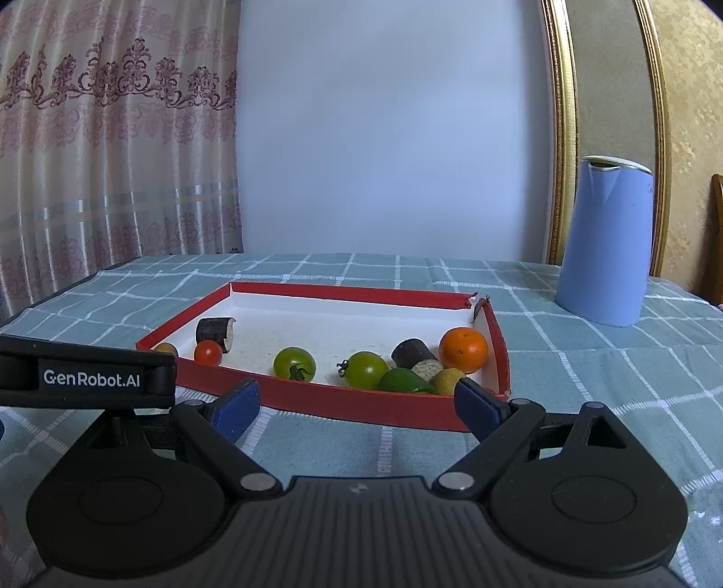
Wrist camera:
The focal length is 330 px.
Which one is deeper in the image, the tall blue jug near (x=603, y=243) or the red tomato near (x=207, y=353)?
the tall blue jug

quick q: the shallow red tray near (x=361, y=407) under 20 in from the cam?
yes

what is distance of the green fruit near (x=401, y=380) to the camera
9 in

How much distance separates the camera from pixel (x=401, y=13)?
34 in

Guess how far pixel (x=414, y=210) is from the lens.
43 in

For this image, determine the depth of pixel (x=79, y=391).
3 in

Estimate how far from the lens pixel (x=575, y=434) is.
3 in

